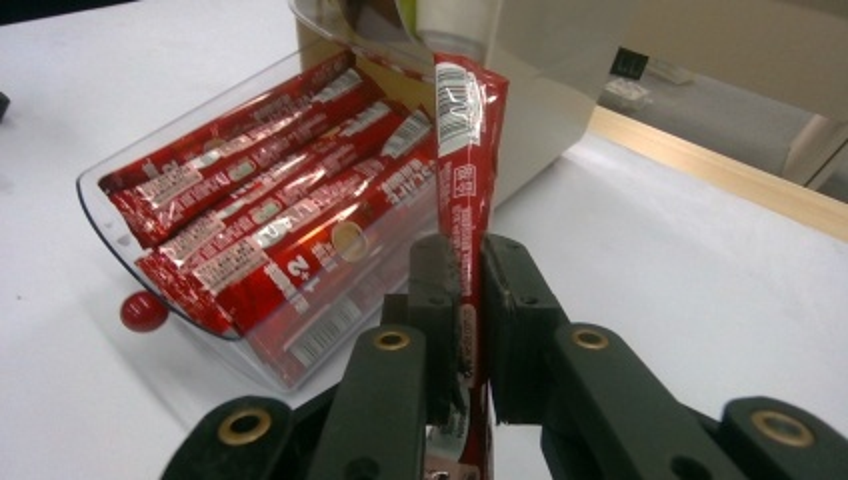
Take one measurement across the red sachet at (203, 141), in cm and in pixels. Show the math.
Real size ≈ 14.6 cm
Opposite edges: (105, 192), (353, 64)
Size in the image = sqrt((353 - 105)^2 + (192 - 64)^2) = 279 px
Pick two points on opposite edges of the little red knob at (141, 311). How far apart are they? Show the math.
Real size ≈ 1.6 cm
Opposite edges: (127, 298), (157, 327)
Size in the image = sqrt((157 - 127)^2 + (327 - 298)^2) = 42 px
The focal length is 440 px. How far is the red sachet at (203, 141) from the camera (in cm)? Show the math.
Depth = focal length * real size / size in the image = 440 * 14.6 / 279 = 23.0 cm
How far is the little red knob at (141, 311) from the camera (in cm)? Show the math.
Depth = focal length * real size / size in the image = 440 * 1.6 / 42 = 16.8 cm
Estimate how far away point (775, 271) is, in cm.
27.2
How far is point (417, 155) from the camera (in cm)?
19.5
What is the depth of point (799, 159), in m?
1.452
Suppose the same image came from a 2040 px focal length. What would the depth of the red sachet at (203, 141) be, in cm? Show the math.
Depth = focal length * real size / size in the image = 2040 * 14.6 / 279 = 106.8 cm
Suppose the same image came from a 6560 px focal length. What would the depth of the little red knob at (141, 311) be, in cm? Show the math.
Depth = focal length * real size / size in the image = 6560 * 1.6 / 42 = 249.9 cm
